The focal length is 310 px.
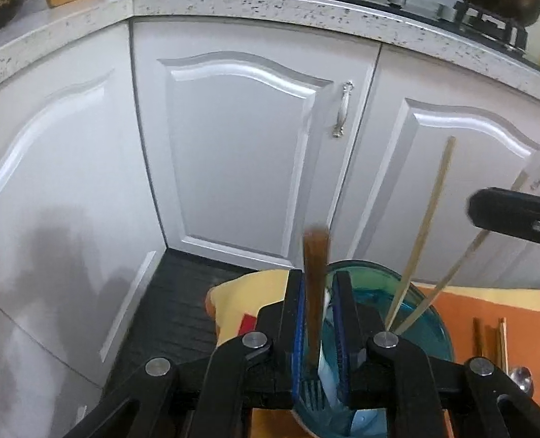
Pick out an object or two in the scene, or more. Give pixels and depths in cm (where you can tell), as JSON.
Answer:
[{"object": "spoon", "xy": [521, 378]}, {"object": "wooden-handled fork", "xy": [316, 282]}, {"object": "teal glass cup", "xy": [423, 327]}, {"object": "counter", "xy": [270, 3], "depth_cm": 38.4}]

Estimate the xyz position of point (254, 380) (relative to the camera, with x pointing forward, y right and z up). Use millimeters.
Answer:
(72, -5, -41)

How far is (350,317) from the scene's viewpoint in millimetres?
89

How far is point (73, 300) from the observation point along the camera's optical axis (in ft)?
1.656

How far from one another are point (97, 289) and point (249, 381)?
64.4 cm

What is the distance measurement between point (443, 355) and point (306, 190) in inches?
19.73

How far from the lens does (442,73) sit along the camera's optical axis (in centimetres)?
40.8

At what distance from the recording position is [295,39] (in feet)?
1.426

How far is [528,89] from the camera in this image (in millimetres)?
350

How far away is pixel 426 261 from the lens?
28.50 inches

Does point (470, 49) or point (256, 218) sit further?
point (256, 218)

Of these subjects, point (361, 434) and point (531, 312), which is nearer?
point (361, 434)

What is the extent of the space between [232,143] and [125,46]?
29.6cm

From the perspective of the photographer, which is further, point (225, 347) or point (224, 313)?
point (224, 313)

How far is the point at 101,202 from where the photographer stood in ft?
1.832

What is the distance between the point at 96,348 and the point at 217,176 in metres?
0.488

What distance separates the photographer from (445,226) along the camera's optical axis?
63.1 centimetres

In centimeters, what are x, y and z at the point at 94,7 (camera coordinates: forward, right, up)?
(33.5, -27.9, 30.6)
